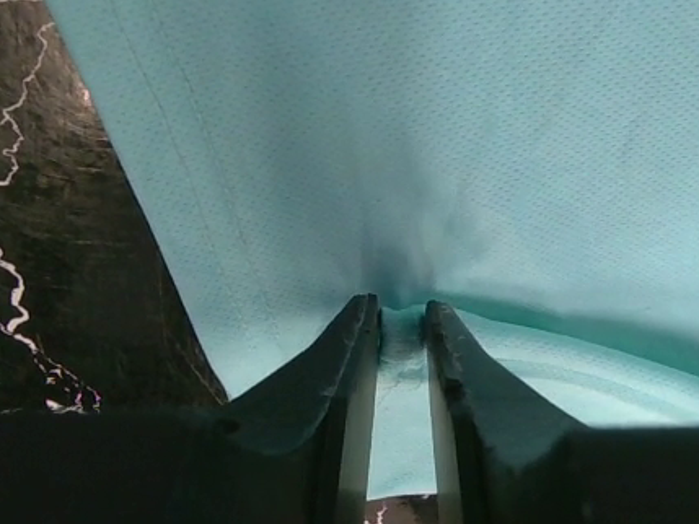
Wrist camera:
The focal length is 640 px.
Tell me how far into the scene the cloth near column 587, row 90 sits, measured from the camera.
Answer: ~5.0 in
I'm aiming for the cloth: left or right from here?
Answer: right
